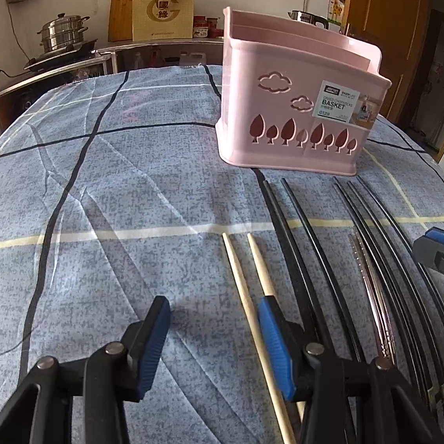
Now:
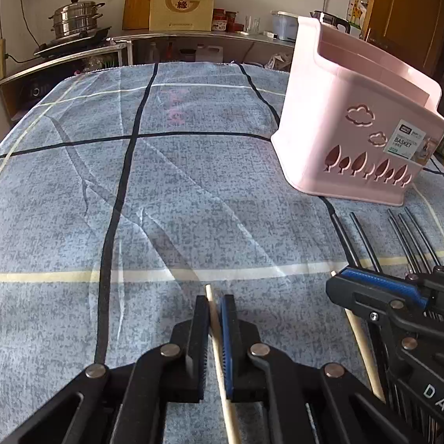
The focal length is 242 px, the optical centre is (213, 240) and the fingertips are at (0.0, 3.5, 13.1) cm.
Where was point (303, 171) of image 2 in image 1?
[232, 145]
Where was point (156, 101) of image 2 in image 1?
[118, 104]
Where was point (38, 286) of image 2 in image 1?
[1, 251]
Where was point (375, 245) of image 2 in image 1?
[309, 207]
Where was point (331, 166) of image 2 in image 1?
[258, 136]
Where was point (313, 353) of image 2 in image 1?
[218, 306]
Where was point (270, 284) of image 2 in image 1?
[182, 240]
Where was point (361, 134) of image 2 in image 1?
[280, 101]
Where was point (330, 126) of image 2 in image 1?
[245, 97]
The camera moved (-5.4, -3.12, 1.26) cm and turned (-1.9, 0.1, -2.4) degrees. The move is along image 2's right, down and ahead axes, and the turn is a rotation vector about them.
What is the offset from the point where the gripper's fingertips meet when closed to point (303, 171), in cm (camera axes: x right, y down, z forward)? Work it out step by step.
Match in image 1: (232, 145)
Lens distortion: too large to triangulate
Estimated depth ≈ 18.3 cm
Right of the camera ≈ 7.4 cm
Down from the camera ≈ -5.6 cm
From the fingertips = (right, down, depth) - fingertips = (7.4, -5.6, 18.3) - (0.0, 3.5, 13.1) = (7.4, -9.1, 5.2) cm
Between the fingers? no
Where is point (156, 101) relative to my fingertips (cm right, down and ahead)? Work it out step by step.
Match in image 1: (118, 104)
Lens distortion: too large to triangulate
Estimated depth ≈ 26.7 cm
Right of the camera ≈ -7.3 cm
Down from the camera ≈ -17.8 cm
From the fingertips = (right, down, depth) - fingertips = (-7.3, -17.8, 26.7) - (0.0, 3.5, 13.1) = (-7.3, -21.3, 13.6) cm
Between the fingers? no
